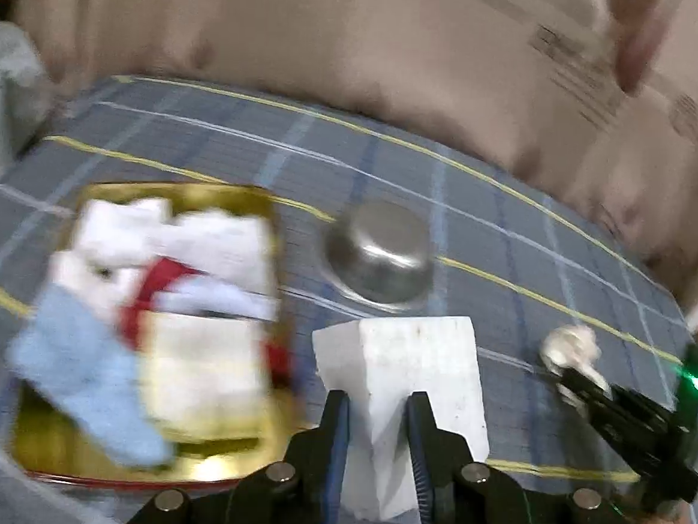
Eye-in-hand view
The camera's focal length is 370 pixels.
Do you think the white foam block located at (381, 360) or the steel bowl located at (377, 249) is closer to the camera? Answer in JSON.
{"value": "white foam block"}
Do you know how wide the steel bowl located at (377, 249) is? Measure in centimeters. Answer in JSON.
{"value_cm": 10.2}
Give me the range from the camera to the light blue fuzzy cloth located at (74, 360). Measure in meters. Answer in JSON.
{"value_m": 0.151}
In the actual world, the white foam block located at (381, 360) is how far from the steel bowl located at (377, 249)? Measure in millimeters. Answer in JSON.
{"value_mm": 203}
